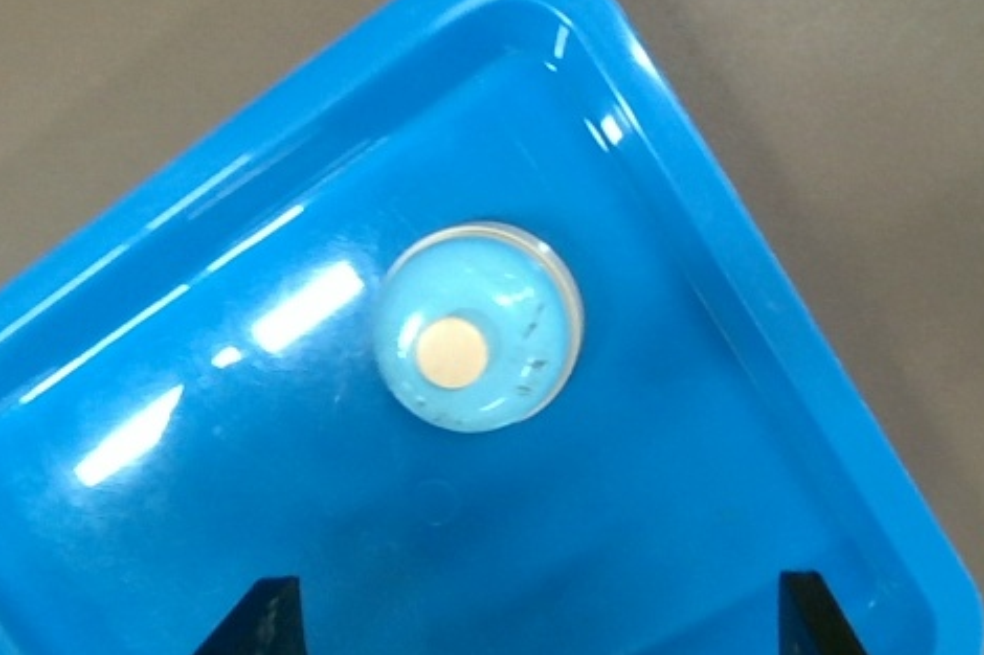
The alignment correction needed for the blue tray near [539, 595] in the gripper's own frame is 7 mm left and 56 mm down.
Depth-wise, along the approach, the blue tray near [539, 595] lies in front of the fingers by 108 mm.
